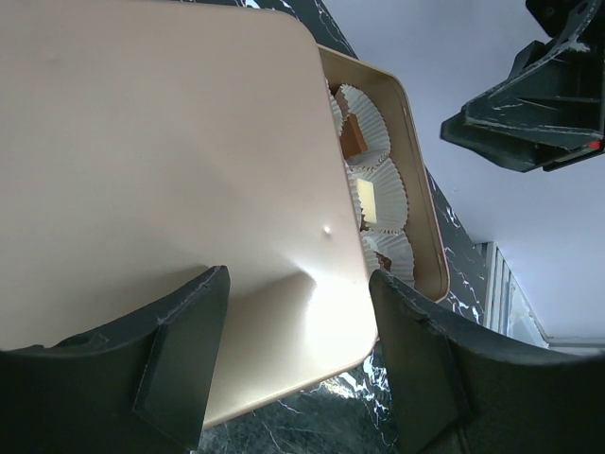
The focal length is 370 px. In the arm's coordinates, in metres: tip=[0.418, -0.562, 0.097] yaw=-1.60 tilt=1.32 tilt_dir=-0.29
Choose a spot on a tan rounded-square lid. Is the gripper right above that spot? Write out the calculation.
Tan rounded-square lid: pixel (168, 142)
Spot straight below the gripper: (272, 283)
Offset right in the image ≈ -0.051 m
Offset up in the image ≈ 0.050 m
Image right, in the arm's axes = (cos(yaw), sin(yaw)) = (cos(-1.60), sin(-1.60)) = (-0.029, -1.000)
Image up, in the arm's axes = (-sin(yaw), cos(yaw)) = (1.000, -0.029)
Move = offset right × image right + offset up × image up = -0.051 × (-0.029, -1.000) + 0.050 × (1.000, -0.029) = (0.051, 0.050) m
New position = tip + move = (0.418, -0.562) + (0.051, 0.050) = (0.469, -0.512) m
Distance to move = √(0.051² + 0.050²) = 0.071 m
Lined up (within 0.02 m)? 0.071 ≥ 0.02, so no
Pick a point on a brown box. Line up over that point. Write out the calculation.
Brown box: pixel (381, 85)
Spot straight below the gripper: (272, 283)
Offset right in the image ≈ 0.115 m
Offset up in the image ≈ 0.181 m
Image right, in the arm's axes = (cos(yaw), sin(yaw)) = (cos(-1.60), sin(-1.60)) = (-0.029, -1.000)
Image up, in the arm's axes = (-sin(yaw), cos(yaw)) = (1.000, -0.029)
Move = offset right × image right + offset up × image up = 0.115 × (-0.029, -1.000) + 0.181 × (1.000, -0.029) = (0.178, -0.120) m
New position = tip + move = (0.418, -0.562) + (0.178, -0.120) = (0.596, -0.682) m
Distance to move = √(0.178² + (-0.120)²) = 0.215 m
Lined up before the move (within 0.02 m)? 0.215 ≥ 0.02, so no
